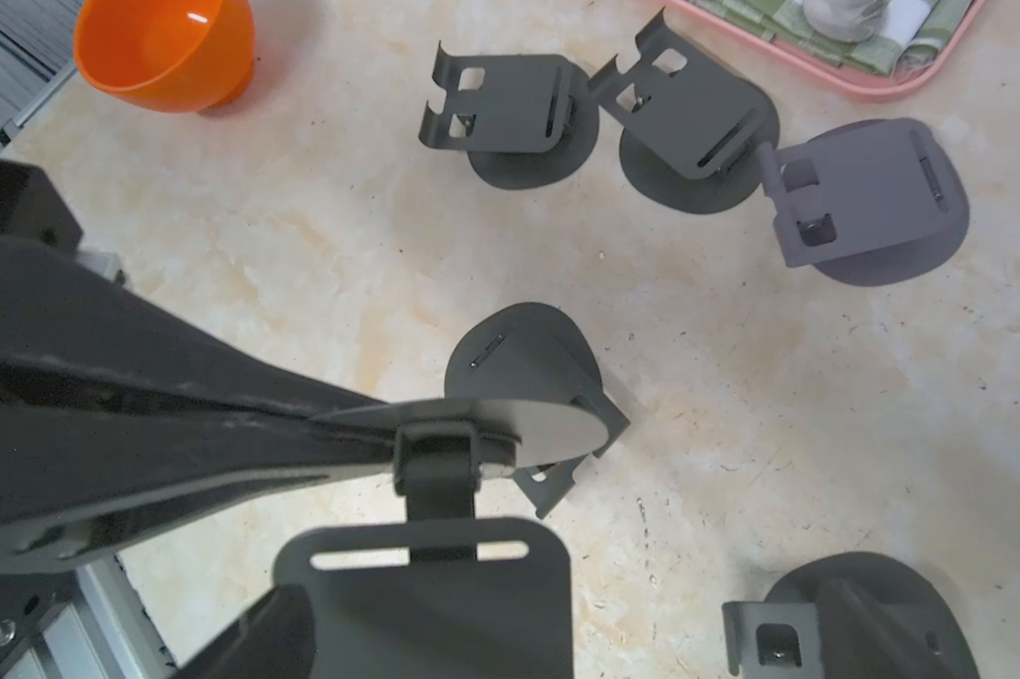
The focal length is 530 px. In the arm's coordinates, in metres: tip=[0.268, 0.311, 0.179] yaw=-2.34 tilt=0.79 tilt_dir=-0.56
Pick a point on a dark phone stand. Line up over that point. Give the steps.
Dark phone stand: at (425, 610)
Where the gripper would land: (576, 590)
Error right in the picture ≈ -0.028 m
Error up in the picture ≈ -0.004 m
Picture right, in the arm's axes = (cos(yaw), sin(yaw)) = (cos(-2.34), sin(-2.34)) = (-0.696, -0.718)
Picture up, in the arm's axes = (-sin(yaw), cos(yaw)) = (0.718, -0.696)
Move = error right × picture right + error up × picture up = -0.028 × (-0.696, -0.718) + (-0.004) × (0.718, -0.696) = (0.017, 0.023) m
Target = tip + move = (0.268, 0.311) + (0.017, 0.023) = (0.285, 0.334) m
Distance to move = √(0.017² + 0.023²) = 0.029 m
Already lined up (within 0.02 m)? 0.029 ≥ 0.02, so no
